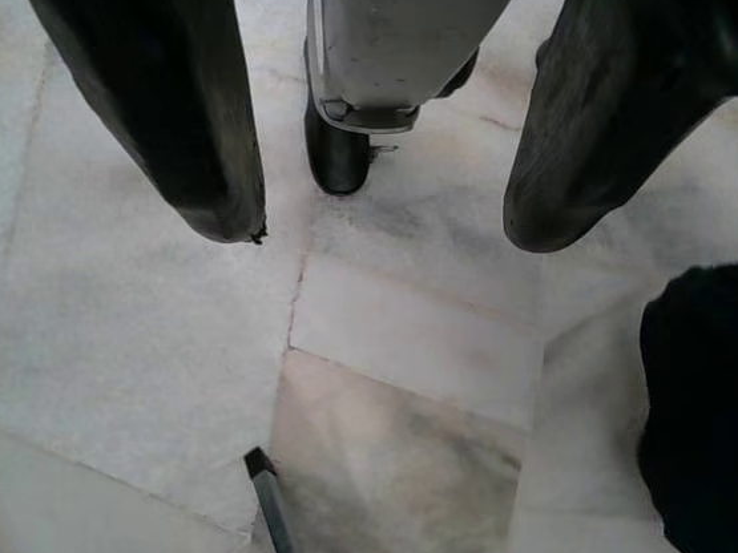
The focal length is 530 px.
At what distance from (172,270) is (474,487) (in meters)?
0.428

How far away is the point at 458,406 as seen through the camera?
0.615m

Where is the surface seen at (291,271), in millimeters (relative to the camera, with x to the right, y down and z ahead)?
(-86, -5, 599)

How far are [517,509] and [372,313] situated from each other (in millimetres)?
295

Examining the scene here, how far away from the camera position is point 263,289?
1.960 ft

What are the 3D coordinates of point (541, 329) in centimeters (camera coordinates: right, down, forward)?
(20.3, 6.2, 62.2)

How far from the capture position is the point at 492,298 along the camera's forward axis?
0.616m

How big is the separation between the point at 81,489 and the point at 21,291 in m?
0.229

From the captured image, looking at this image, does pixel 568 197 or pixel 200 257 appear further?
pixel 200 257

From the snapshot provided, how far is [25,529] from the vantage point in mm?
576

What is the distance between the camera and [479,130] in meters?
0.612

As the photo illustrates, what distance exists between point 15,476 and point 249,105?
66.4 centimetres

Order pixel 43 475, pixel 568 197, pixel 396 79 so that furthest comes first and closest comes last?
pixel 43 475 > pixel 396 79 > pixel 568 197

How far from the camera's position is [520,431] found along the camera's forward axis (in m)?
0.623

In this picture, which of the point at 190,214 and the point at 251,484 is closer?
the point at 190,214

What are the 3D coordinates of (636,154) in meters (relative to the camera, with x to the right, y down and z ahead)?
(0.034, -0.016, 0.068)

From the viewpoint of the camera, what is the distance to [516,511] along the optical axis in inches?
24.63

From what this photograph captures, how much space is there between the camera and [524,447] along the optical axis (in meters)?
0.624

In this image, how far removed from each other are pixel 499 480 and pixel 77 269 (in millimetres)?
539

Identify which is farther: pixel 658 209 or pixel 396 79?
pixel 658 209

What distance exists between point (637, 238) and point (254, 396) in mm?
483

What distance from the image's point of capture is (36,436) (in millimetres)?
581

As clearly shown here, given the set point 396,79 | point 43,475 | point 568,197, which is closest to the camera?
point 568,197
